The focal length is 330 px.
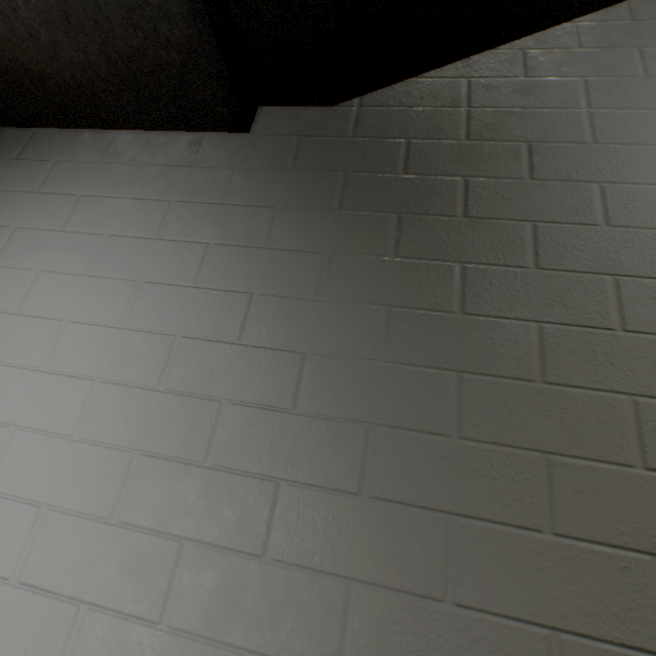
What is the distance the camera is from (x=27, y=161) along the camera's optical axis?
1366mm

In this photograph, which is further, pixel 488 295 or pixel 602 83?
pixel 602 83

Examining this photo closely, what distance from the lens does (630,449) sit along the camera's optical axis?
0.75 metres

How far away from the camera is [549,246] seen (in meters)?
0.96

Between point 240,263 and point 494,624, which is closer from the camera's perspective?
point 494,624

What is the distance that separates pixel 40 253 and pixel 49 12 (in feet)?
2.42

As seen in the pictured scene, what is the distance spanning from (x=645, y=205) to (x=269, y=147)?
1.24 m

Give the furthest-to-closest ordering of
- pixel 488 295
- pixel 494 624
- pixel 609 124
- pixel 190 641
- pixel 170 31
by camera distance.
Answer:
pixel 609 124
pixel 170 31
pixel 488 295
pixel 190 641
pixel 494 624

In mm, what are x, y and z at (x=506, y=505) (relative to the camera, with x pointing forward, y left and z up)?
(738, -402, -400)

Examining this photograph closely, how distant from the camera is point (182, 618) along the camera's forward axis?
0.73 meters

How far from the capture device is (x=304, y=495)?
79 centimetres

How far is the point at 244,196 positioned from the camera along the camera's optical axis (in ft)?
3.82

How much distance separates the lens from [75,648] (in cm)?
73

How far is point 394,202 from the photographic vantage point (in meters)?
1.08

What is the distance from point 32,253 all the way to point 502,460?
5.34 ft

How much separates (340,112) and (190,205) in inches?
26.8

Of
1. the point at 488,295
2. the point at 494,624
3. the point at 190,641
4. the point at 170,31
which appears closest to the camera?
the point at 494,624

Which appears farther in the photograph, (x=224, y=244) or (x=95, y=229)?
(x=95, y=229)

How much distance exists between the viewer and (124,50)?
1069mm

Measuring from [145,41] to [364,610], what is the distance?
1671 mm

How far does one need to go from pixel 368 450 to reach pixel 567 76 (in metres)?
1.51

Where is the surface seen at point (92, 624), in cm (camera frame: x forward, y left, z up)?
(74, 53, -67)

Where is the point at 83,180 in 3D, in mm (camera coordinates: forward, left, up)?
(1285, 958, 576)
